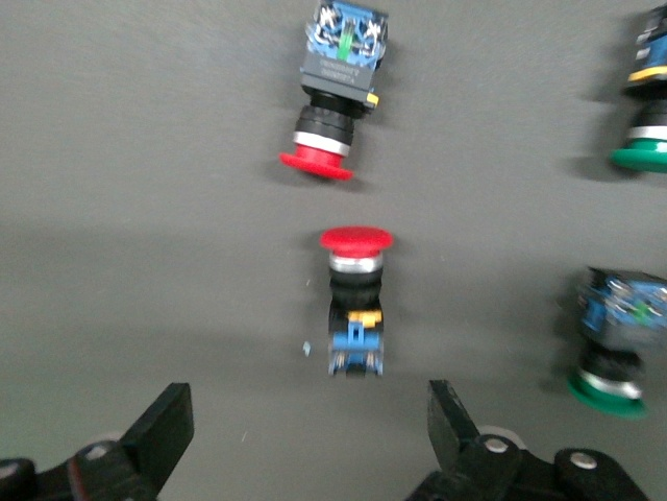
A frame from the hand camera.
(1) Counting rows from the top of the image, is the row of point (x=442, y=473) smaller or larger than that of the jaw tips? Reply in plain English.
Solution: The row number is larger for point (x=442, y=473).
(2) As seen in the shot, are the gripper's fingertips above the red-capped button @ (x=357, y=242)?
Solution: No.
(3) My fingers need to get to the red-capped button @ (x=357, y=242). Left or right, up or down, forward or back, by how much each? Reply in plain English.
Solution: 21mm right, 65mm up and 45mm forward to get there.
